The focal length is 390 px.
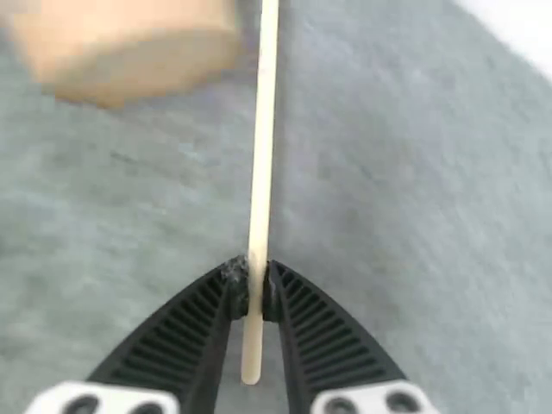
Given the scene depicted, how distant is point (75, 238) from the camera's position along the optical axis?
116mm

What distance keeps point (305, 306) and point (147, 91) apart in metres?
0.083

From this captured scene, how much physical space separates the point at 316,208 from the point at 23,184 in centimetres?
9.3

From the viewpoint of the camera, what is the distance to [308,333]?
95 millimetres

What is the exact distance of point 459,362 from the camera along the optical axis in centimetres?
15.9

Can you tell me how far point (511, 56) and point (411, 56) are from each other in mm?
63

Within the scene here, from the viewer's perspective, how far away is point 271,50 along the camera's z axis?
13.9cm

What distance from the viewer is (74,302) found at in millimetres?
113

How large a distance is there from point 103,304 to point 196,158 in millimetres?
54

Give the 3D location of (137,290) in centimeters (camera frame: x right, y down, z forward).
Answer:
(-4.5, 2.5, 12.0)

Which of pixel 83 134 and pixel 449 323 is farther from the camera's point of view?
pixel 449 323

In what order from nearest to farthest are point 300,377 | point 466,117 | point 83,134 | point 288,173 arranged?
point 300,377, point 83,134, point 288,173, point 466,117

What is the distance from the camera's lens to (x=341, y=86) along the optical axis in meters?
0.157

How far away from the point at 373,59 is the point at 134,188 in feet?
0.361

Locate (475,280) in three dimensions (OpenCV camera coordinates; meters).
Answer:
(0.082, 0.031, 0.168)

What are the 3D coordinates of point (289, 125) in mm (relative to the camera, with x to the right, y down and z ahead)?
(2, -31, 146)

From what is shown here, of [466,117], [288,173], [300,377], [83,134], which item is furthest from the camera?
[466,117]

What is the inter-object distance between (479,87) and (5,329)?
8.15 inches

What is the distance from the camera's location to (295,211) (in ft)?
0.466

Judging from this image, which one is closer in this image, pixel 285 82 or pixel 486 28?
pixel 285 82

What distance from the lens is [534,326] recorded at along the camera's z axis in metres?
0.177

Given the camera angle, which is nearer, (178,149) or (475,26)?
(178,149)

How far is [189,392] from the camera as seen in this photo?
78 mm
